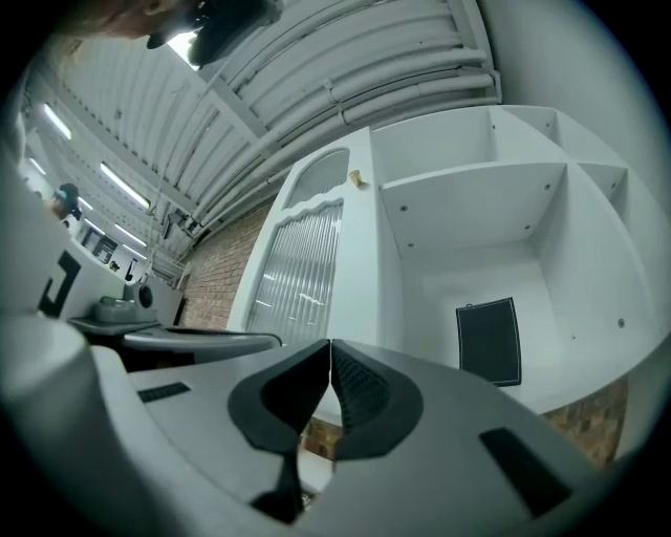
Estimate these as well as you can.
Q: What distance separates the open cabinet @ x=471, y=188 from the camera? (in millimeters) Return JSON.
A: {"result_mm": 210}
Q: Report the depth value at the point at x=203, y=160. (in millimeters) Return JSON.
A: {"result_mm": 1397}
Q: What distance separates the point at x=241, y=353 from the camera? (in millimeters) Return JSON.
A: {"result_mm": 81}
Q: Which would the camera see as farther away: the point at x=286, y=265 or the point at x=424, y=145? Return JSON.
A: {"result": "point at x=424, y=145"}
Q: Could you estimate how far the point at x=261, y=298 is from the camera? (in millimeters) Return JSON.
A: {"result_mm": 270}
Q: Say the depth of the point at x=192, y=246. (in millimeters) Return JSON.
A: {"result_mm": 2590}
